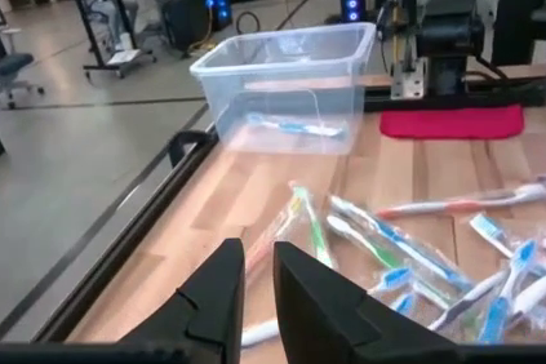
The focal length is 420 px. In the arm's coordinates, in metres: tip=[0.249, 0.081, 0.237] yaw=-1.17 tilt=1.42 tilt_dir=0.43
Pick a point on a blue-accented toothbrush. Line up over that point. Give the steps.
Blue-accented toothbrush: at (483, 225)
Going straight down, the gripper lands: below the image
Gap right in the image ≈ 0.220 m
Gap up in the image ≈ 0.266 m
Image right, in the arm's axes = (cos(yaw), sin(yaw)) = (cos(-1.17), sin(-1.17)) = (0.390, -0.921)
Image up, in the arm's axes = (-sin(yaw), cos(yaw)) = (0.921, 0.390)
Move = gap right × image right + gap up × image up = 0.220 × (0.390, -0.921) + 0.266 × (0.921, 0.390) = (0.331, -0.099) m
Goal = tip + move = (0.249, 0.081) + (0.331, -0.099) = (0.580, -0.018) m
Length of the move = √(0.331² + (-0.099)²) = 0.345 m
Lined up to begin with (within 0.02 m)? 0.345 ≥ 0.02, so no
